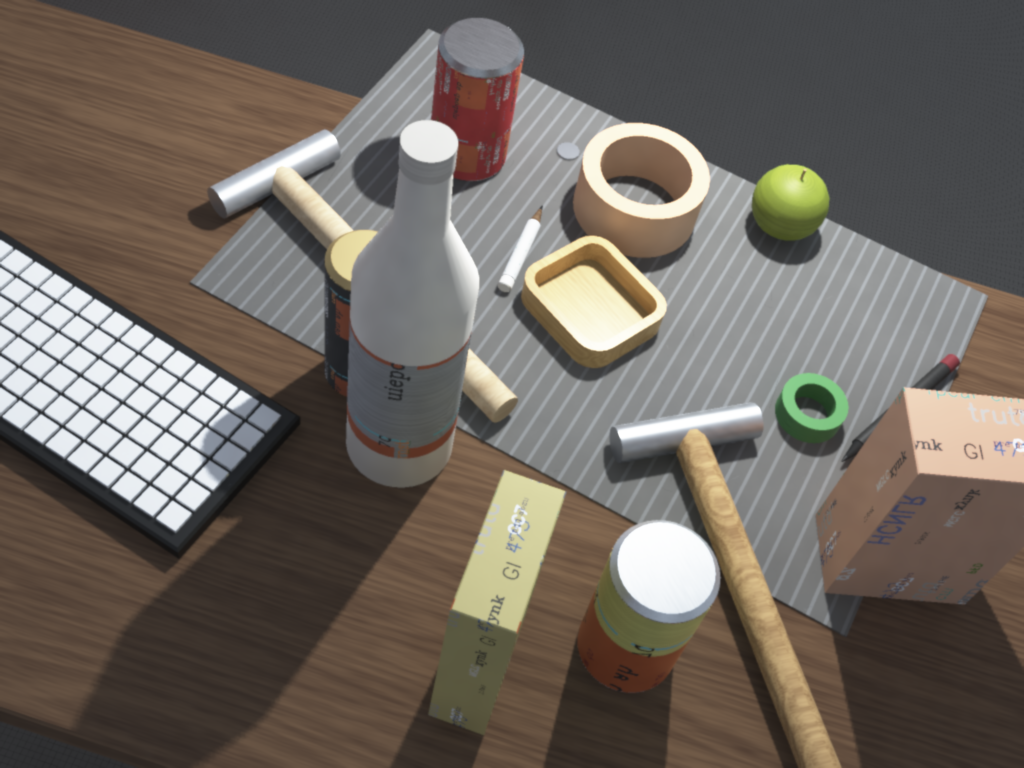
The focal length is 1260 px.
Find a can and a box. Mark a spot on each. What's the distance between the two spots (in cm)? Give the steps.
Can: at (477, 92), depth ≈ 96.2 cm
Box: at (493, 600), depth ≈ 66.6 cm
Offset in the image plane ≈ 33.7 cm
Depth offset = 96.2 − 66.6 = 29.6 cm
Straight-line distance = √(offset in the image plane² + depth offset²) = √(33.7² + 29.6²) = 44.9 cm
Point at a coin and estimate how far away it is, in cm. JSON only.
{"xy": [568, 151], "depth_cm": 107.9}
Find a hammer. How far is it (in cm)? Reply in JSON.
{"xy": [736, 557], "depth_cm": 85.5}
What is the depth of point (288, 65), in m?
2.295
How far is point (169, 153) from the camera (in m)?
1.027
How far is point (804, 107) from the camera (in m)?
2.406
